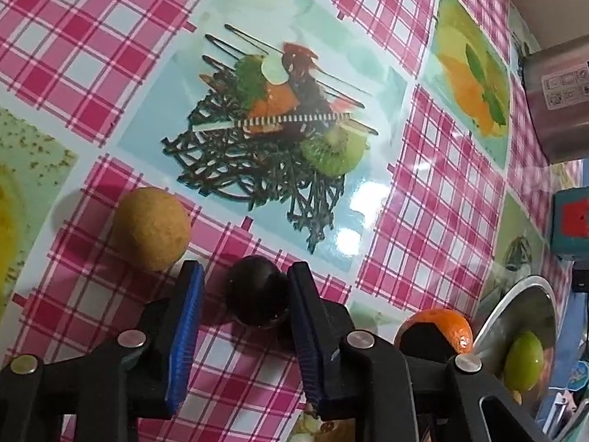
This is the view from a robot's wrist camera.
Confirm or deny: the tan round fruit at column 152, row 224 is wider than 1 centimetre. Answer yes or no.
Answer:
Yes
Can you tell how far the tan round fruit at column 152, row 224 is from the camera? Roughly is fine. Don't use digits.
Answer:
Eleven centimetres
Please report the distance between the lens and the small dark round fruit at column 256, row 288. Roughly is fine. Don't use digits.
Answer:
Twelve centimetres
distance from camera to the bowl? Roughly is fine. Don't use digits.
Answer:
Twenty-one centimetres
